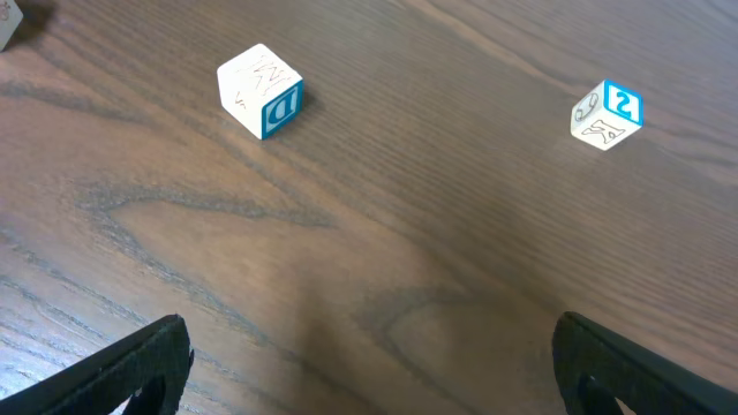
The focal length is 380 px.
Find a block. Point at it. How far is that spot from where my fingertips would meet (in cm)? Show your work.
Where the fingertips would meet: at (364, 343), depth: about 9.5 cm
Block: at (260, 84), depth: about 17.7 cm
Ahead = object depth - fingertip depth = 17.7 - 9.5 = 8.2 cm
Right of the fingertips: about -5.0 cm
Down from the fingertips: about -9.2 cm
Distance = sqrt(ahead^2 + right^2 + down^2) = sqrt(8.2^2 + (-5.0)^2 + (-9.2)^2) = 13.3 cm
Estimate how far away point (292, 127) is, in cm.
21.0
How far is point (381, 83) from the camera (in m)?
0.239
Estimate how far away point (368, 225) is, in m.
0.197
